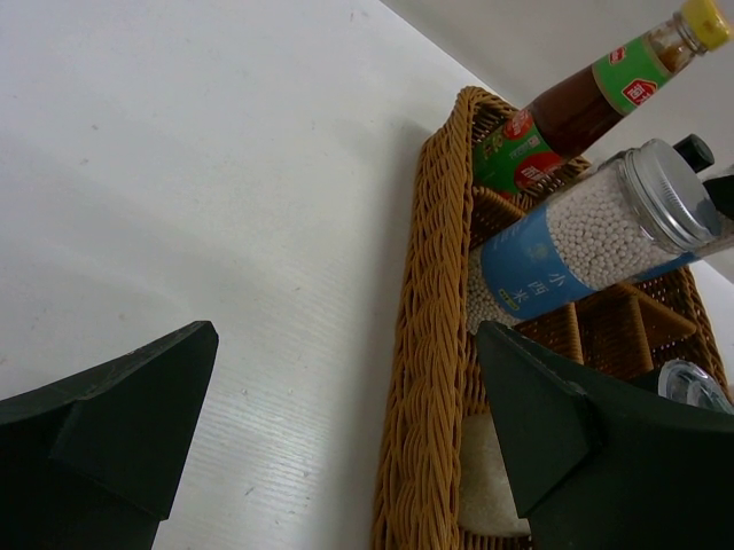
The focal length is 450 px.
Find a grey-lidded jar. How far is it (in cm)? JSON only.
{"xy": [640, 212], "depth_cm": 20.9}
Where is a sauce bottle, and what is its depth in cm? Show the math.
Pixel: (582, 108)
Endpoints: (581, 71), (616, 124)
Size in pixels = sqrt((616 - 581)^2 + (124 - 71)^2) = 64 px
True size: about 4.2 cm
Distance = focal length * true size / size in pixels = 450 * 4.2 / 64 = 29.5 cm
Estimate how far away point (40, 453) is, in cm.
7.0
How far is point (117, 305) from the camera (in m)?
0.21
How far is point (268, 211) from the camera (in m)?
0.28
